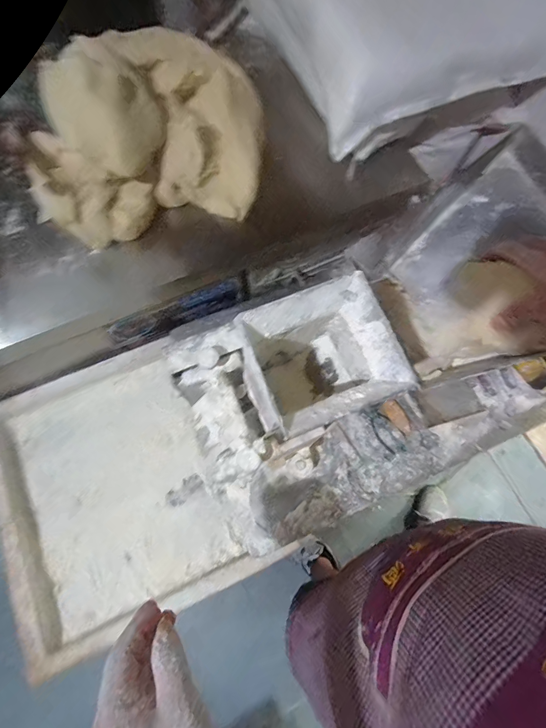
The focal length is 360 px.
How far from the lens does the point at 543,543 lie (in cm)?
35.1

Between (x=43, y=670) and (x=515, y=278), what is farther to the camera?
(x=43, y=670)

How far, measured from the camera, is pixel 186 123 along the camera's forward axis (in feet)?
1.706

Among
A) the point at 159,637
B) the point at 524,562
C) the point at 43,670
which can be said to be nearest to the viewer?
the point at 159,637

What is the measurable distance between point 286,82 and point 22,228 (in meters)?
0.541

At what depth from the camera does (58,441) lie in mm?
664

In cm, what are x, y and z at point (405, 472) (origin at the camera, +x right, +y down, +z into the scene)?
(22.6, 18.5, 61.3)

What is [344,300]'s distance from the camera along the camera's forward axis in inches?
13.28

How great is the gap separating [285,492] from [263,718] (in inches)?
33.97

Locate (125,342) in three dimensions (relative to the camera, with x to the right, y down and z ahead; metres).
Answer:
(-0.281, -0.041, 0.682)

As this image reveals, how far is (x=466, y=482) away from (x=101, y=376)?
1.169m

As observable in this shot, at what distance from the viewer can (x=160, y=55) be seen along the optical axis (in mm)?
546

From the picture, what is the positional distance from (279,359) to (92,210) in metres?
0.368

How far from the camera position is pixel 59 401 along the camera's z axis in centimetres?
67.8

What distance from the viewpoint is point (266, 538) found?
0.578m

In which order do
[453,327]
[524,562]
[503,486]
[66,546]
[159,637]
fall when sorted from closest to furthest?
[159,637]
[524,562]
[453,327]
[66,546]
[503,486]

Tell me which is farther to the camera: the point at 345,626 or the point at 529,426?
the point at 529,426

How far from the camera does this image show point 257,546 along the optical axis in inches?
22.67

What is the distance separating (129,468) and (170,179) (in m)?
0.505

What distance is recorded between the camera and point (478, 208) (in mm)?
480

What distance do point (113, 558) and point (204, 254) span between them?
1.817 ft

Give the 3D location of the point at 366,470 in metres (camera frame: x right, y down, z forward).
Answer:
(0.160, 0.181, 0.611)

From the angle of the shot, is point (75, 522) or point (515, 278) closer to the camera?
point (515, 278)
